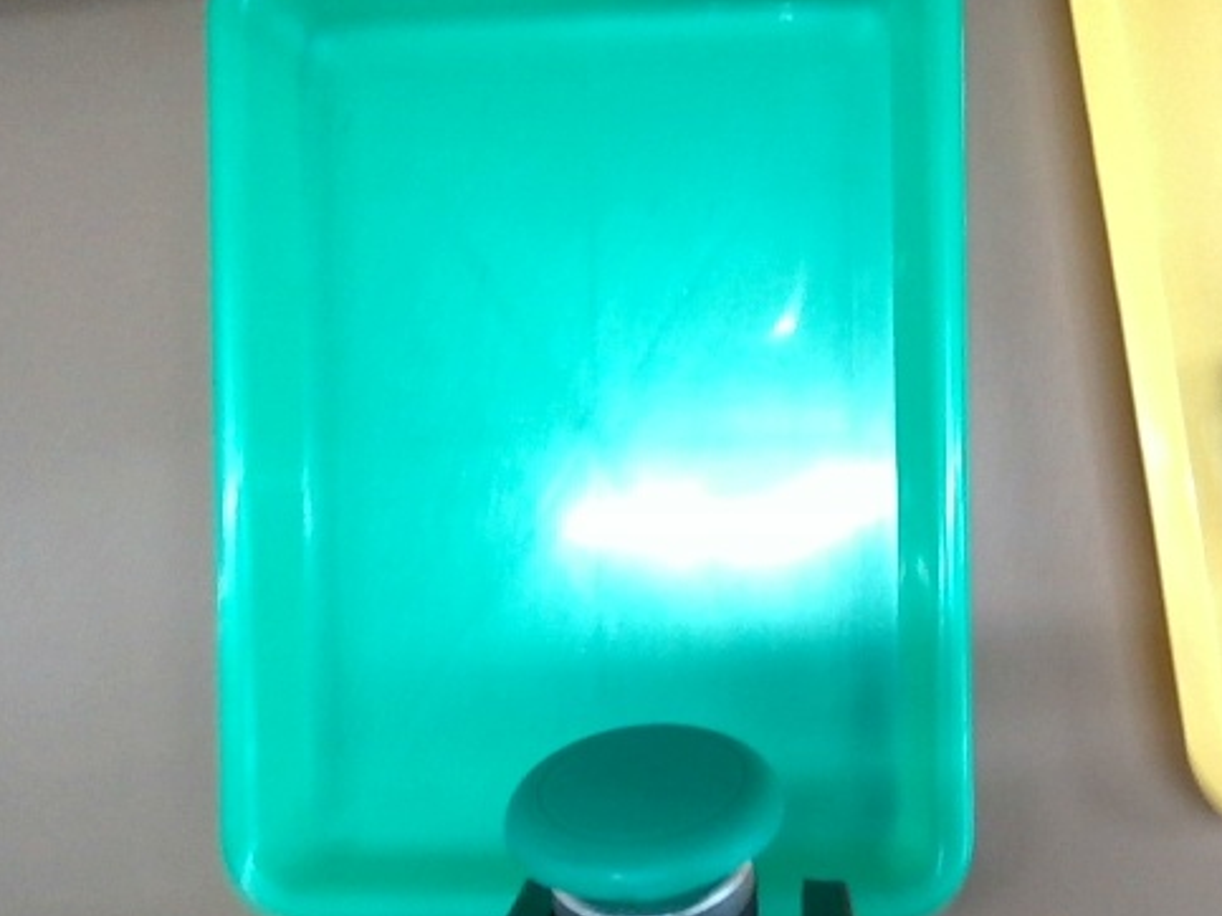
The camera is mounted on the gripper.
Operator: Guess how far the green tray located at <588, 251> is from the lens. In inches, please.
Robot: Depth: 13.6 in.
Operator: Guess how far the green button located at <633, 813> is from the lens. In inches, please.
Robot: Depth: 5.2 in.
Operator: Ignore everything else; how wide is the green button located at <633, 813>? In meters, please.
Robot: About 0.038 m, judging by the image.
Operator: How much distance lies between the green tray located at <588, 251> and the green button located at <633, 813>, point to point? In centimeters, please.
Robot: Looks like 26.3 cm.
